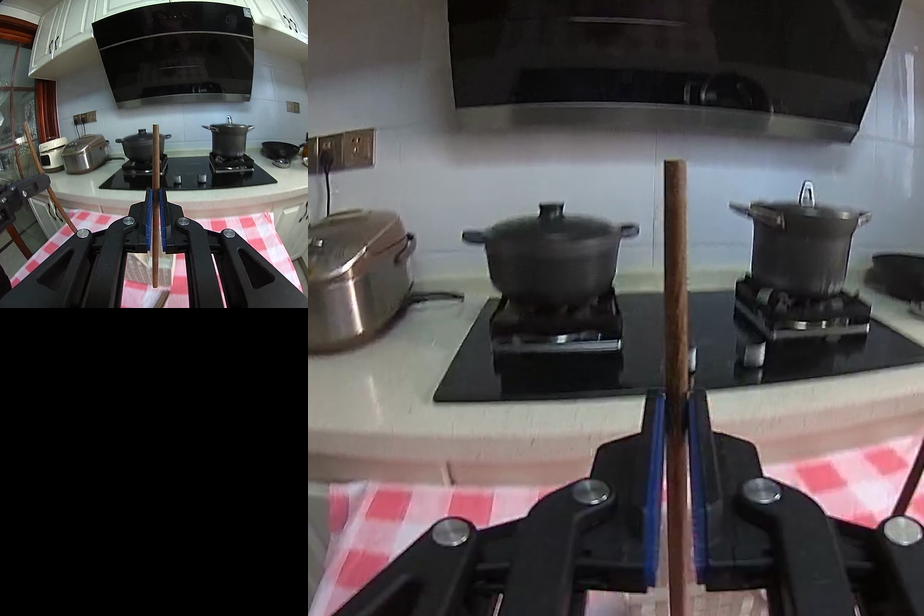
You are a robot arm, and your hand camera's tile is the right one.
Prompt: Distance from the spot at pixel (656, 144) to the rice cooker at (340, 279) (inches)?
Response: 28.5

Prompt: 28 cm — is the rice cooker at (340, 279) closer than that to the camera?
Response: No

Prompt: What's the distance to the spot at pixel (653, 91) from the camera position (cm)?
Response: 83.2

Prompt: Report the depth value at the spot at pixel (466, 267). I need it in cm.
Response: 103.9

